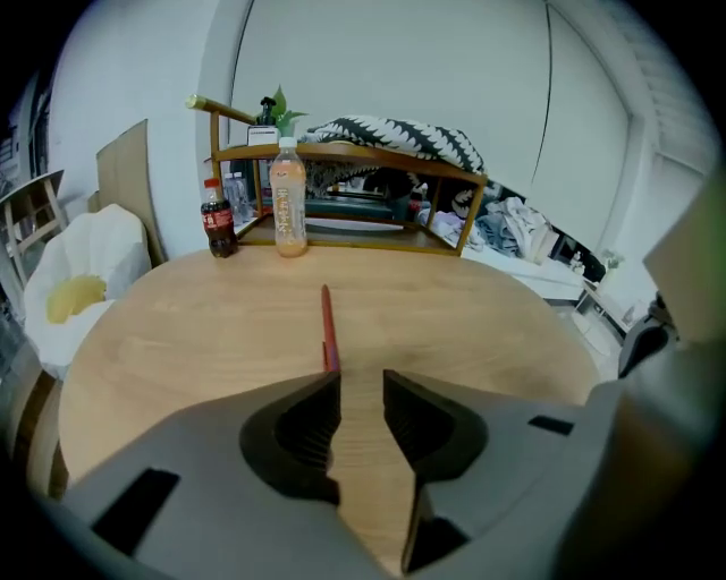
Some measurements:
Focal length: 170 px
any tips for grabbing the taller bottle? Close gently around the middle of its body and keep it upright, since it looks like soft plastic that could squash or tip.
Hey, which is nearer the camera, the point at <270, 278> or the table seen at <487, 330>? the table seen at <487, 330>
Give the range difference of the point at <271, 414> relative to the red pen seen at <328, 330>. -0.138 m
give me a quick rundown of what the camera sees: A gripper with dark fingertips is reaching over a light wooden table with a red pen lying on it. Two drink bottles stand at the far edge, in front of a wooden rack with a black and white patterned cloth on top. A white petal-shaped seat with a yellow center is off to the left, and there's a pile of clothes on the right.
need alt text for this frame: A robot gripper over a wooden table with a red pen and two drink bottles.
